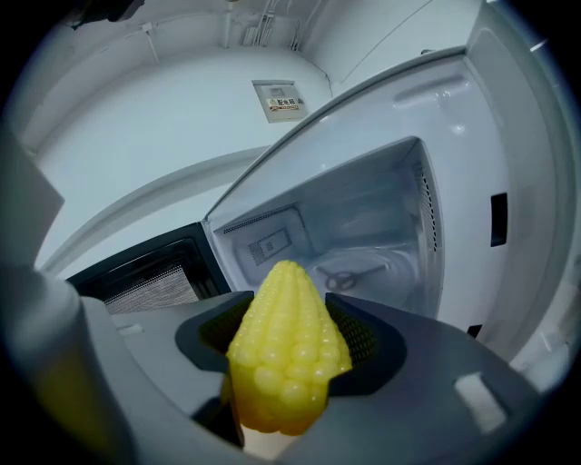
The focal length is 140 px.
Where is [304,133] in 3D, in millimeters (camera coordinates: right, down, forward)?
(8, -53, 68)

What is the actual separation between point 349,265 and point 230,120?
122.0 centimetres

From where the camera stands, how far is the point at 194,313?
62 millimetres

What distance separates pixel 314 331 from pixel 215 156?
3.524 feet

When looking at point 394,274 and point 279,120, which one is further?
point 279,120

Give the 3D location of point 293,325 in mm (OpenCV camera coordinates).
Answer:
(2, 62, 77)

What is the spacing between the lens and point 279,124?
979 mm

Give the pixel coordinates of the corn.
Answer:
(285,355)

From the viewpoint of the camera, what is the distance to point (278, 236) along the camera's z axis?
1.253 ft

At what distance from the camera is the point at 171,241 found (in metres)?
0.192

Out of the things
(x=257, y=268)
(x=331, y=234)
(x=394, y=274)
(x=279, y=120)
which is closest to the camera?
(x=394, y=274)

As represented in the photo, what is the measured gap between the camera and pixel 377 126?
0.047 meters

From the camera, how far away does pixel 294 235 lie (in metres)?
0.421

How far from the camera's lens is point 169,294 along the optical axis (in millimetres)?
184

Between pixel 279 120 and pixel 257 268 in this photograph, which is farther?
pixel 279 120

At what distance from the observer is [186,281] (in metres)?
0.210

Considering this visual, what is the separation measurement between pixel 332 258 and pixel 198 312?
13.22 inches

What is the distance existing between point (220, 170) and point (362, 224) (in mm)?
1078
